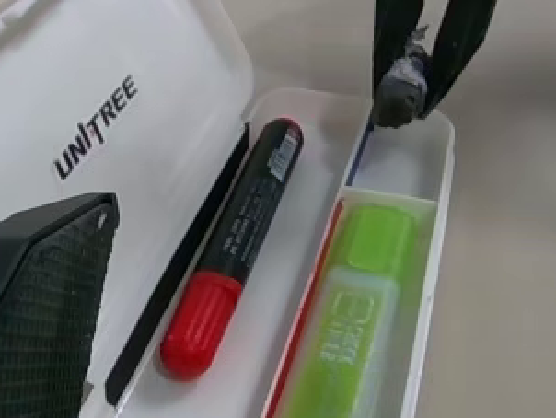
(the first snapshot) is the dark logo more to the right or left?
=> left
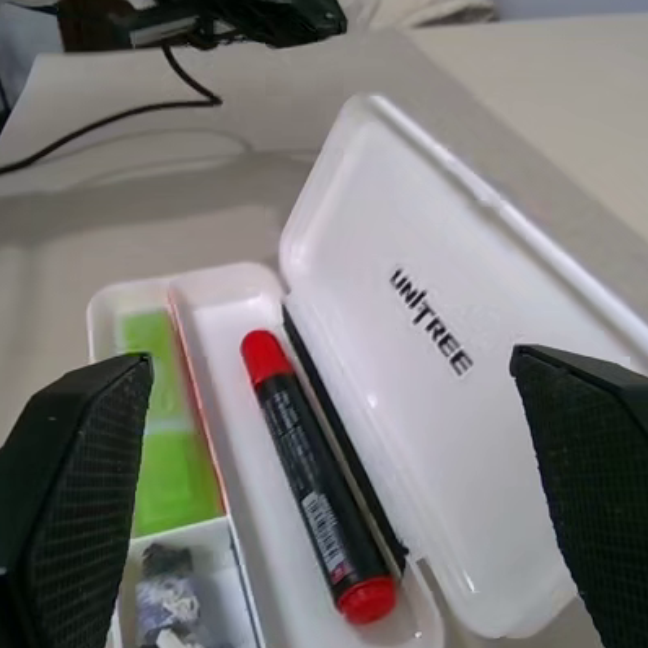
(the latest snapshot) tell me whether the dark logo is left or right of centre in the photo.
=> right
